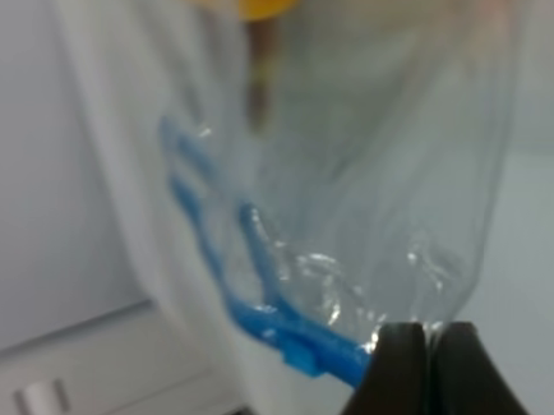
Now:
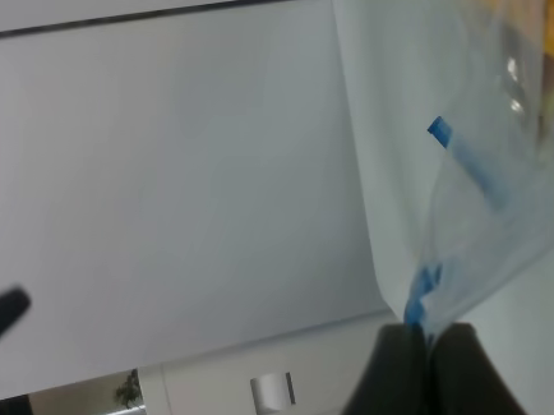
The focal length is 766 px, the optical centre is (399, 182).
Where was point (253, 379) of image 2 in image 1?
[18, 391]
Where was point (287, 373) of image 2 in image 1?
[57, 380]
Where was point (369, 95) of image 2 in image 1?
[100, 72]
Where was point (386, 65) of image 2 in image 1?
[109, 40]
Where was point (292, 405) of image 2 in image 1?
[67, 412]
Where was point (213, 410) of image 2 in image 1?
out of view
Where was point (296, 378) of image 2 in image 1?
[70, 384]
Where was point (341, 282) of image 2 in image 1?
[97, 276]
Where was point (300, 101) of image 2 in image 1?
[24, 84]
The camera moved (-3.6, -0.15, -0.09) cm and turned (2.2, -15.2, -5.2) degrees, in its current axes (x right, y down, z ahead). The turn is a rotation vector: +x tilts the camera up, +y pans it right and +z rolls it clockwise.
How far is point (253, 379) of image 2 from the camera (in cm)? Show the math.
Match in image 1: (18, 391)
Lens distortion: too large to triangulate
Depth by eye ≈ 124.5 cm
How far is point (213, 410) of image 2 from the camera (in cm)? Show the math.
Match in image 1: out of view, so can't triangulate
Depth by eye ≈ 124.3 cm
